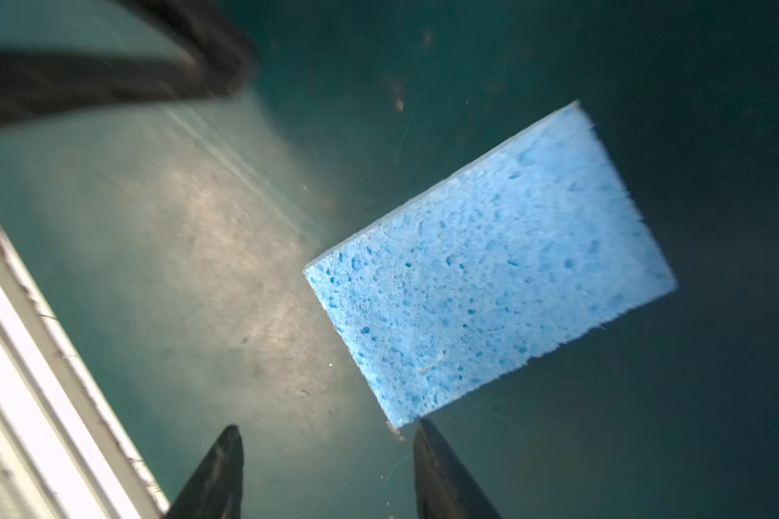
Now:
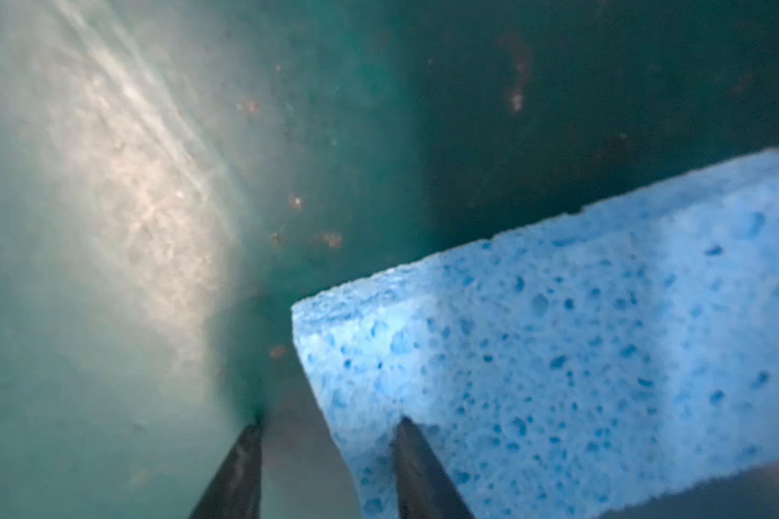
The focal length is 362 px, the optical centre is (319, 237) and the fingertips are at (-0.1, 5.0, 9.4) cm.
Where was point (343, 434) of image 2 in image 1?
[340, 325]
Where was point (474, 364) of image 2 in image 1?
[401, 270]
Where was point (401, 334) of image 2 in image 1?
[355, 258]
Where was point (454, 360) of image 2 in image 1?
[389, 269]
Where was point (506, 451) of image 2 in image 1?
[444, 324]
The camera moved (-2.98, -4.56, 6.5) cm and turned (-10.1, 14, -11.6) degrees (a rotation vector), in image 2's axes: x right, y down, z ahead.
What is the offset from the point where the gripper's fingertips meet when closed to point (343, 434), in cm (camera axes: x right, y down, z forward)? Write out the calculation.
Match in image 1: (340, 325)
Lens distortion: small
Corrected for the turn = (340, 325) rotated by (10.1, -14, 11.6) degrees = (240, 254)
Parallax in y = 254 - 434 = -180 px
Pixels from centre = 254 - 237 = 17 px
Depth = (focal length * move down - pixels from centre * move ahead) / parallax = (362 * (-4.56) - 17 * 6.5) / (-180) = (-1650.72 - 110.5) / (-180) = -1761.22 / (-180) = 9.8 cm
Right of the camera ~ 0.6 cm
Down from the camera ~ 5.0 cm
Offset = (right, down, depth) - fingertips = (0.6, 5.0, 9.8) - (-0.1, 5.0, 9.4) = (0.7, 0.0, 0.4) cm
Would closing now pinch that exact spot? yes
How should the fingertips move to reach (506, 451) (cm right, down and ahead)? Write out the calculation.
Match in image 1: (444, 324)
Lens distortion: small
Corrected for the turn = (444, 324) rotated by (10.1, -14, 11.6) degrees = (337, 269)
Parallax in y = 269 - 451 = -182 px
Pixels from centre = 269 - 237 = 32 px
Depth = (focal length * move down - pixels from centre * move ahead) / parallax = (362 * (-4.56) - 32 * 6.5) / (-182) = (-1650.72 - 208) / (-182) = -1858.72 / (-182) = 10.2 cm
Right of the camera ~ 5.3 cm
Down from the camera ~ 5.7 cm
Offset = (right, down, depth) - fingertips = (5.3, 5.7, 10.2) - (-0.1, 5.0, 9.4) = (5.4, 0.7, 0.8) cm
Would closing now pinch that exact spot? no
